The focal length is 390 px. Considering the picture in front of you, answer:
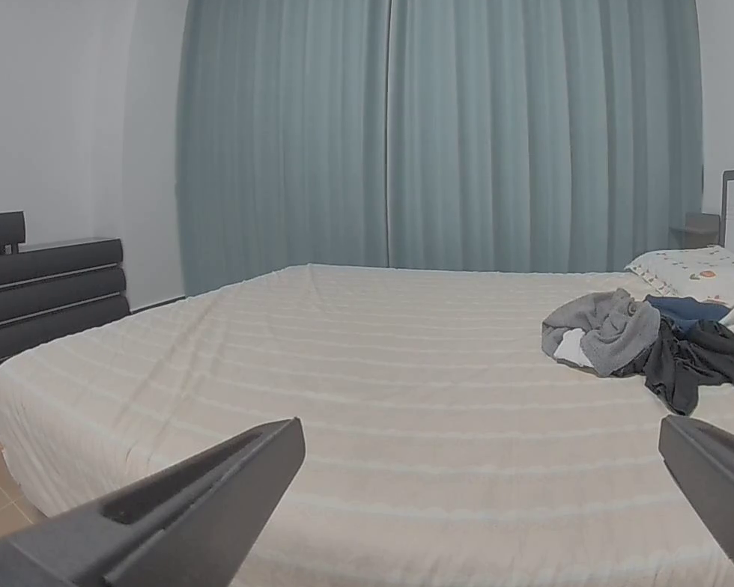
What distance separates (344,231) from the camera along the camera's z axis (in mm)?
2258

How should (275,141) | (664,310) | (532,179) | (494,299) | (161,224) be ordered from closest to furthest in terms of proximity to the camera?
1. (664,310)
2. (494,299)
3. (532,179)
4. (275,141)
5. (161,224)

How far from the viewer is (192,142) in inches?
102.66

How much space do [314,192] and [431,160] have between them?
73.8cm

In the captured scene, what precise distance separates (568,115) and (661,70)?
572 millimetres

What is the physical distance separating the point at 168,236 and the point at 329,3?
1.89 meters

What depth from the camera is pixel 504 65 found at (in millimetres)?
1674

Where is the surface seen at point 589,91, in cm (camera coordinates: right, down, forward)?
(106.4, -100.1, 153.5)

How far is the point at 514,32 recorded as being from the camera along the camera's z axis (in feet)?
5.28

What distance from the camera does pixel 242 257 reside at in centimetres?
261.9

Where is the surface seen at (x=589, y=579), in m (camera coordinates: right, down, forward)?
(0.185, 0.282, 0.285)

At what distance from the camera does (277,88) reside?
2244 millimetres

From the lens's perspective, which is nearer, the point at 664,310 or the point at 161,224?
the point at 664,310

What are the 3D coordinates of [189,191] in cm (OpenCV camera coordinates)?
(-128.2, -67.8, 269.6)

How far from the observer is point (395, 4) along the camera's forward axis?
71.67 inches

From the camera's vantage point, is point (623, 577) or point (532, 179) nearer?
point (623, 577)

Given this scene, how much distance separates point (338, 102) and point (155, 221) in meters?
1.52

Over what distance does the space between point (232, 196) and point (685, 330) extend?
256.7cm

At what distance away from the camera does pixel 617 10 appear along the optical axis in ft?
4.45

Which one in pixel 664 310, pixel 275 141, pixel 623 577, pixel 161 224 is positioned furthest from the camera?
pixel 161 224

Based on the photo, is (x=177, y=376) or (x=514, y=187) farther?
(x=514, y=187)

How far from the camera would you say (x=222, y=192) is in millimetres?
2574

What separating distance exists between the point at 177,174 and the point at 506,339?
8.840 feet
